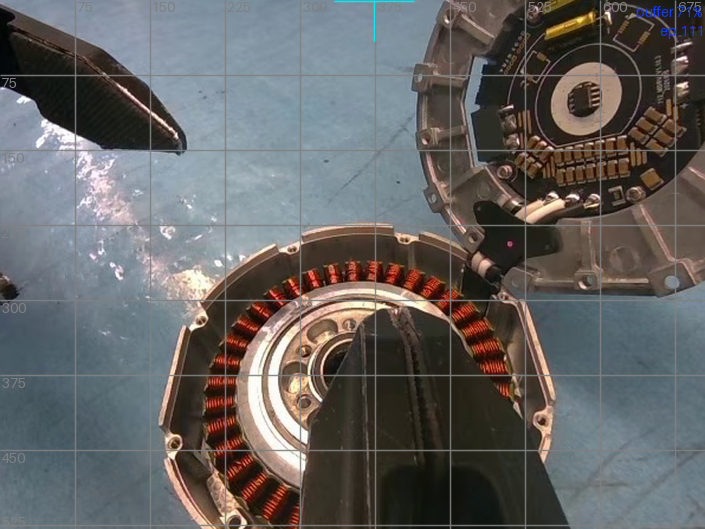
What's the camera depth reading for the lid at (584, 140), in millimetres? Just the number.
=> 108
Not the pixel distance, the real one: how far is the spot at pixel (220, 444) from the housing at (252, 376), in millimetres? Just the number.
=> 18
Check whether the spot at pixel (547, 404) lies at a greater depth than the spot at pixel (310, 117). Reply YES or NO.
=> NO
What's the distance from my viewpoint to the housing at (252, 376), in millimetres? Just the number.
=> 118
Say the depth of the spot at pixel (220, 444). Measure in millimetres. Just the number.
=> 108
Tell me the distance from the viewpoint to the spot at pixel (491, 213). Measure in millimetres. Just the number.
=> 122
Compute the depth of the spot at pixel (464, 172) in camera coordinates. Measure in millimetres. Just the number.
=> 129
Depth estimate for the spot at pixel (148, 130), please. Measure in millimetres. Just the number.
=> 123
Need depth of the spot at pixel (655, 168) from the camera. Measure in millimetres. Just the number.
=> 99
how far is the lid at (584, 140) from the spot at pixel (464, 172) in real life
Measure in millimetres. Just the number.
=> 31
